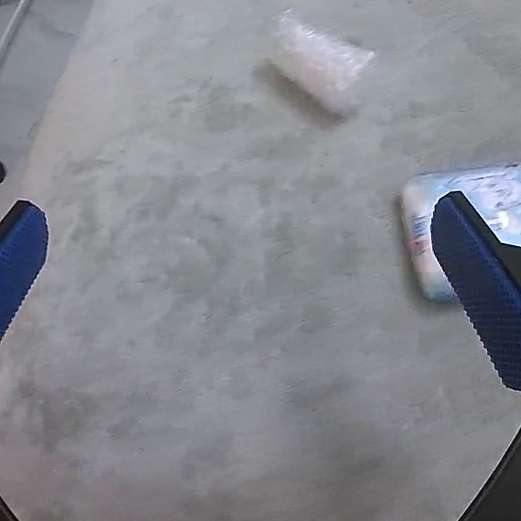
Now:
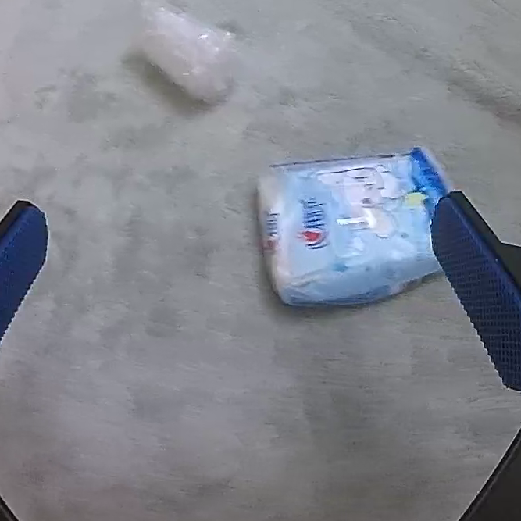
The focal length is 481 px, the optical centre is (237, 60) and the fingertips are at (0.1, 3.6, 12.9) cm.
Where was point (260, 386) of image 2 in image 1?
[401, 373]
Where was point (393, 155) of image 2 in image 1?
[517, 164]
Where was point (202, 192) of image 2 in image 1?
[346, 199]
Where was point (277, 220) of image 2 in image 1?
[424, 223]
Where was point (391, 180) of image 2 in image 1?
[518, 186]
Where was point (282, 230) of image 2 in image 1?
[428, 233]
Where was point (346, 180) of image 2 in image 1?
[481, 187]
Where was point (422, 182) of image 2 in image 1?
out of view
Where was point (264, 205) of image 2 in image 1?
[410, 210]
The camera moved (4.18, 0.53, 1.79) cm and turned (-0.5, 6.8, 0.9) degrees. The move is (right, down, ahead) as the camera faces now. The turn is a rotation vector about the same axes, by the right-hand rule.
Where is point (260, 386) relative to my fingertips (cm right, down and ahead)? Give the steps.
Same point in image 1: (401, 373)
Lens distortion: too large to triangulate
Estimated depth ≈ 14.1 cm
Right of the camera ≈ 0.8 cm
Down from the camera ≈ 11.5 cm
Offset = (right, down, depth) − fingertips = (0.8, 11.5, 14.1) − (0.1, 3.6, 12.9) = (0.7, 7.9, 1.2) cm
Between the fingers? no
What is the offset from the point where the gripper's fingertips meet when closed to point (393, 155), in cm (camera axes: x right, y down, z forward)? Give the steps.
Same point in image 1: (517, 164)
Lens distortion: too large to triangulate
Estimated depth ≈ 18.7 cm
Right of the camera ≈ 6.4 cm
Down from the camera ≈ 3.9 cm
Offset = (right, down, depth) − fingertips = (6.4, 3.9, 18.7) − (0.1, 3.6, 12.9) = (6.3, 0.3, 5.8) cm
Between the fingers? no
